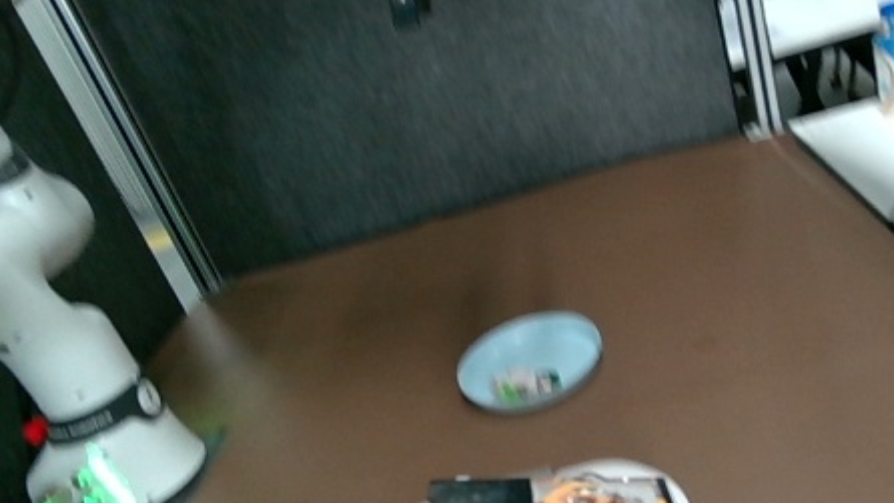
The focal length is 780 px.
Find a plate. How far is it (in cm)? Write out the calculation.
Pixel: (534, 361)
Edges: (465, 394), (596, 329)
Apparent size = sqrt((596 - 465)^2 + (394 - 329)^2) = 146 px
True size: about 18.2 cm
Depth = focal length * true size / apparent size = 780 * 18.2 / 146 = 97.2 cm
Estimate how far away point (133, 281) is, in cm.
146.2
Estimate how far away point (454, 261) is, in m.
1.362
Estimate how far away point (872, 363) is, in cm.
79.8
